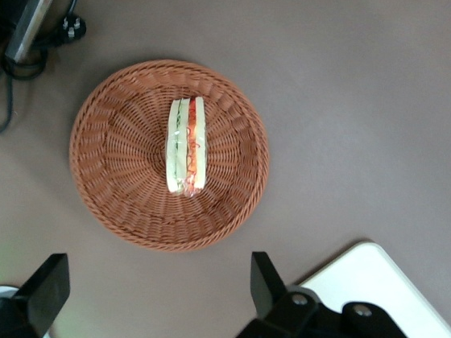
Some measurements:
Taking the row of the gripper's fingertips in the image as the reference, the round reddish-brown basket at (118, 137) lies above it.
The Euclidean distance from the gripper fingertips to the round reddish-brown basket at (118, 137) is 35.7 centimeters.
